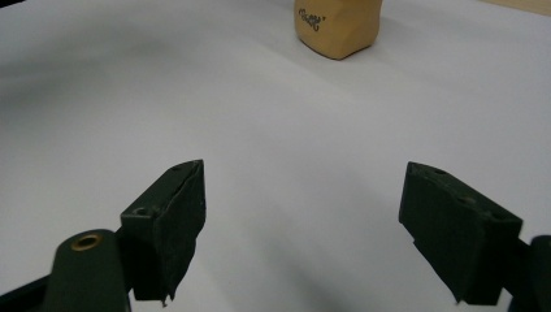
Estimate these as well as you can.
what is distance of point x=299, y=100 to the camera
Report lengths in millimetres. The depth is 237 millimetres.
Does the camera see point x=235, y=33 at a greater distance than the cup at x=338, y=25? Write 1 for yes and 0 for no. 1
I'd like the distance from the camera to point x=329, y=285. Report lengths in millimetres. It's roughly 144 millimetres from the lens.
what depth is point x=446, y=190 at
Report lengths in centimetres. Point x=446, y=190 sits about 8 centimetres away.
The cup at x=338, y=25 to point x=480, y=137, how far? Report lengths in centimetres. They're about 14 centimetres apart.
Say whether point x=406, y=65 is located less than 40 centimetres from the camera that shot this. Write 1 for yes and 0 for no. 1
